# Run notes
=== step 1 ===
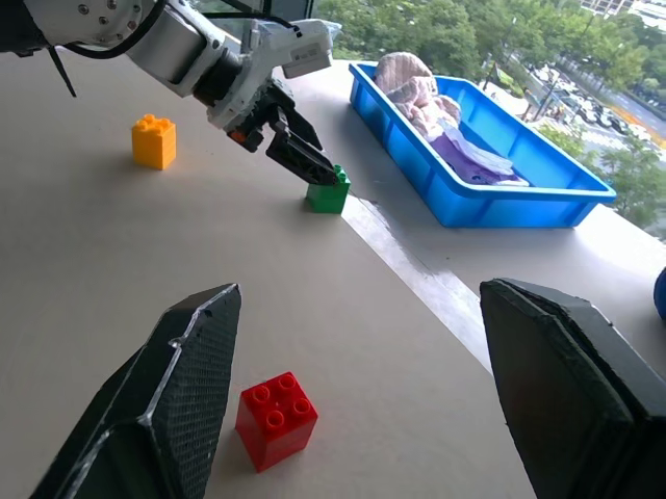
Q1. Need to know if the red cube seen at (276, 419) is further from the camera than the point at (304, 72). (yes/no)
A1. no

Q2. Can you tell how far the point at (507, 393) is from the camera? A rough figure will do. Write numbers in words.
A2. nine centimetres

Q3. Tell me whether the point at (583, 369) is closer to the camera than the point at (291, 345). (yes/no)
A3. yes

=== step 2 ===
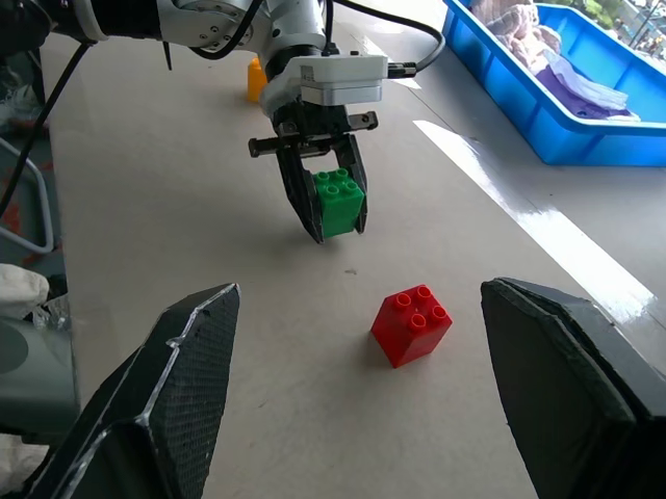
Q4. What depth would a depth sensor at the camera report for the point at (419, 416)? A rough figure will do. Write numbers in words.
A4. twenty-four centimetres

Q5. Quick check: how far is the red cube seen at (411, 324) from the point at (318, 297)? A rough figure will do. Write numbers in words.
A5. eight centimetres

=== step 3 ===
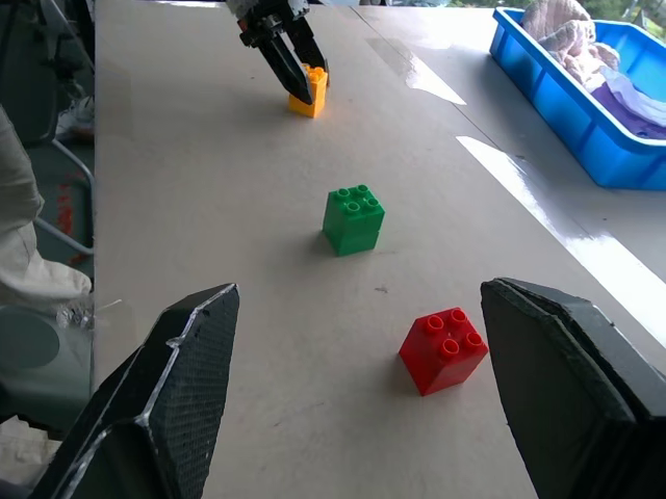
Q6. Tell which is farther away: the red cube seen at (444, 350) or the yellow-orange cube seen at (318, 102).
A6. the yellow-orange cube

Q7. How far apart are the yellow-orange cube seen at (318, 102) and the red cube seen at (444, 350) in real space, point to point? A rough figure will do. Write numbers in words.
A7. twenty-nine centimetres

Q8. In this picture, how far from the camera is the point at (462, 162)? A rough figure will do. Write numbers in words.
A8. forty-one centimetres

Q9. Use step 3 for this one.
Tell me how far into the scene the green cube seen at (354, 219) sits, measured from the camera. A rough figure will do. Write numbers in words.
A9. twenty-seven centimetres

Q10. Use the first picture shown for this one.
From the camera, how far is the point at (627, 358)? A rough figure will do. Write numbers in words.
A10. six centimetres

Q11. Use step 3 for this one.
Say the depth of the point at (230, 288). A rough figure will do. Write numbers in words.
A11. ten centimetres

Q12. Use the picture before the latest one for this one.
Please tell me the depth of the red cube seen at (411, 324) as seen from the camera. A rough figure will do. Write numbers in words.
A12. twenty-two centimetres

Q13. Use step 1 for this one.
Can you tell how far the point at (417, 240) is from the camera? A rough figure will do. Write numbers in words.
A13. forty-three centimetres

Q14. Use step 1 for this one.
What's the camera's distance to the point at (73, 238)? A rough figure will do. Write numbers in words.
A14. thirty-one centimetres

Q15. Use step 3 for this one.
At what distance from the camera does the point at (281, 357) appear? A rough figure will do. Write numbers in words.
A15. twenty-four centimetres

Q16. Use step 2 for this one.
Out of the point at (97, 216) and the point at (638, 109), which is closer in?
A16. the point at (97, 216)

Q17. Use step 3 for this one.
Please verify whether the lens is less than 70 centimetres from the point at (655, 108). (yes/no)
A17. yes

